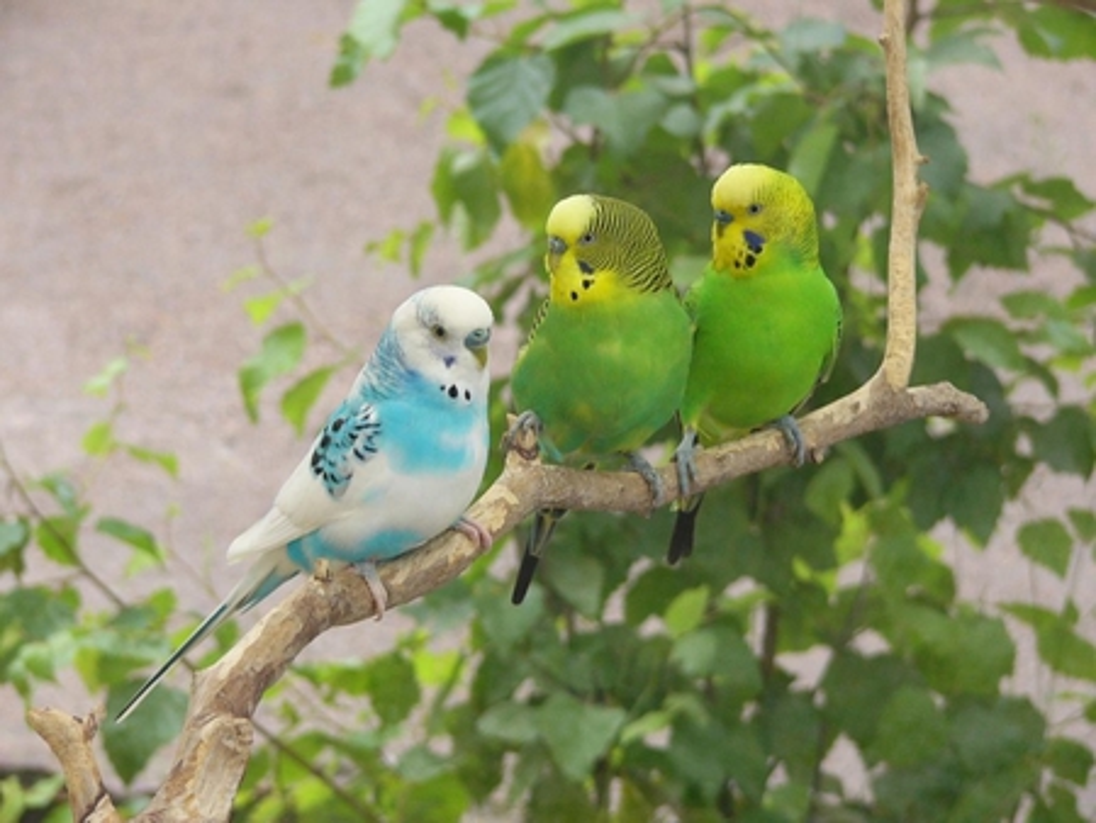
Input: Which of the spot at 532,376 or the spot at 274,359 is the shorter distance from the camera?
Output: The spot at 532,376
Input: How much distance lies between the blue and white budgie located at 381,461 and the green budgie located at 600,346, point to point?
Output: 9.9 cm
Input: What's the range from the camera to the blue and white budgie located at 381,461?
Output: 69.7 cm
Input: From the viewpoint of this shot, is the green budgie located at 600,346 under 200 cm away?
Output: Yes
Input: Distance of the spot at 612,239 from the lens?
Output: 73.8 cm
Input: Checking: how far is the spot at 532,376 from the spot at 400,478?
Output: 9.6 cm
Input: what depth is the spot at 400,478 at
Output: 69.4 cm
